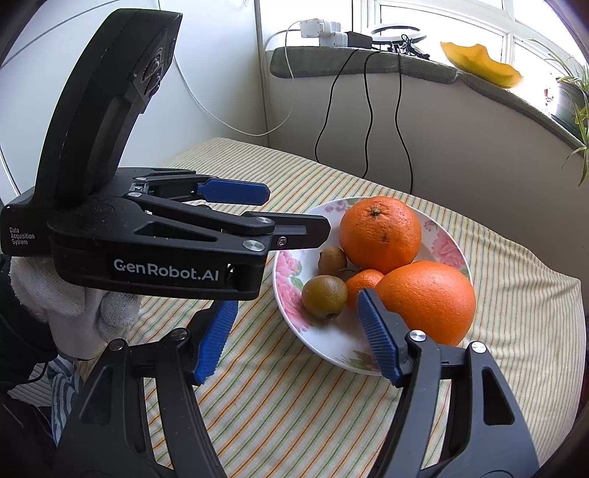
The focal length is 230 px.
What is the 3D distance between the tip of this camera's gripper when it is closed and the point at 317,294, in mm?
28

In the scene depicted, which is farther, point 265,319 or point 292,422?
point 265,319

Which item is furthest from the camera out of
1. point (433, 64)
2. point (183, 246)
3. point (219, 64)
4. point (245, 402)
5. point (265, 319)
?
point (219, 64)

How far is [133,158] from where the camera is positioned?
0.350 meters

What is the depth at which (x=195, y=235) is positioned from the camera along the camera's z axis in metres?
0.068

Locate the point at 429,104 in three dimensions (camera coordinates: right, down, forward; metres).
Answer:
(0.243, -0.233, 0.309)

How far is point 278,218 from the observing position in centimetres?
11.0

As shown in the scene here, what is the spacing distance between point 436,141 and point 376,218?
12.35 inches

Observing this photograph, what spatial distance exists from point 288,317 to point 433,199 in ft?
1.441

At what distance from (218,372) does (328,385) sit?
0.086m

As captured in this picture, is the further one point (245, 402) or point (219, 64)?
point (219, 64)

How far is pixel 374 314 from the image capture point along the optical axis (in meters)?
0.091

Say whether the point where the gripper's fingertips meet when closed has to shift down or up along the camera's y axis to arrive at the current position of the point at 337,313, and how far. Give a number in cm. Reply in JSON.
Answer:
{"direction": "down", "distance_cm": 2.1}

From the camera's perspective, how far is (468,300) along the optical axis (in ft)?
0.321

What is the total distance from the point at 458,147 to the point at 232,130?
0.518m

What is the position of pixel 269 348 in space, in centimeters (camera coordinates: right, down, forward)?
(-2.1, 9.2, 16.3)

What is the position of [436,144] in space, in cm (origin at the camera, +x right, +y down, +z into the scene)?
(27.0, -16.9, 35.2)

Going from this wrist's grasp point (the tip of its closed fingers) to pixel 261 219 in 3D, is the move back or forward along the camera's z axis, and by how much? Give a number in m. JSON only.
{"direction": "back", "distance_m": 0.030}

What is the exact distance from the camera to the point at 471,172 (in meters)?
0.331

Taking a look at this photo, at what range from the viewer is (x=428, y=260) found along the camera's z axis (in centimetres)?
19.7

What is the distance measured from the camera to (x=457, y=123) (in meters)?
0.297

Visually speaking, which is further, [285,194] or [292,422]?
[285,194]

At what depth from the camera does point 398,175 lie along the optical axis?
451 mm

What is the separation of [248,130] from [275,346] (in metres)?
0.556

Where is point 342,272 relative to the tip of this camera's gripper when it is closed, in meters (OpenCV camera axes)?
(0.040, -0.002, 0.063)

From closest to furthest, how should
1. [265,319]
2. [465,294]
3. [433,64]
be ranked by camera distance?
[465,294]
[265,319]
[433,64]

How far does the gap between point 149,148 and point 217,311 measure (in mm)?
438
